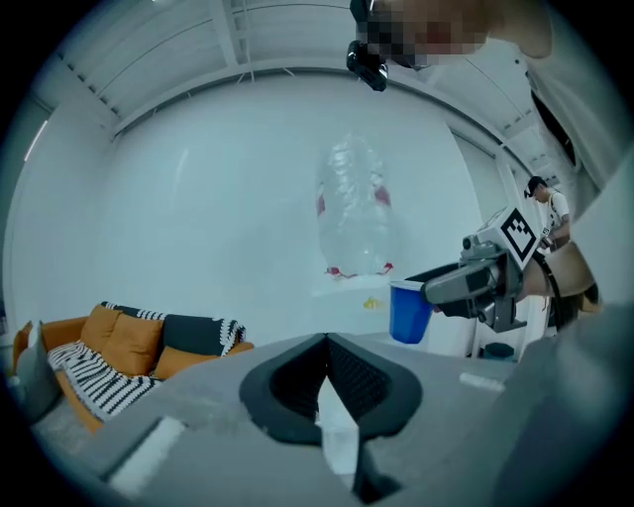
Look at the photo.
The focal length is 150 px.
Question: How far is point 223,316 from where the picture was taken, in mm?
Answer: 697 mm.

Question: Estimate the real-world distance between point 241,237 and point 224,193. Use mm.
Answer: Close to 303 mm.

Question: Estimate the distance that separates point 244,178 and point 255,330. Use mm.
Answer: approx 860 mm

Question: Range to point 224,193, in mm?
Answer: 755 mm, roughly.

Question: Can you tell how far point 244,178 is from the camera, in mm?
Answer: It's 770 mm away.

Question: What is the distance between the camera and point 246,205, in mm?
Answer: It's roughly 757 mm from the lens.

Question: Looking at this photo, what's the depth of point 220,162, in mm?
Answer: 768 mm, roughly.

